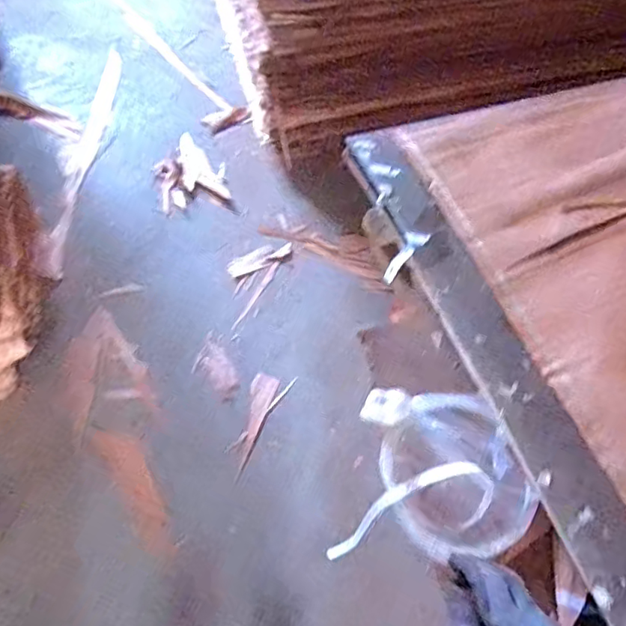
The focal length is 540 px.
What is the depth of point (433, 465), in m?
0.66
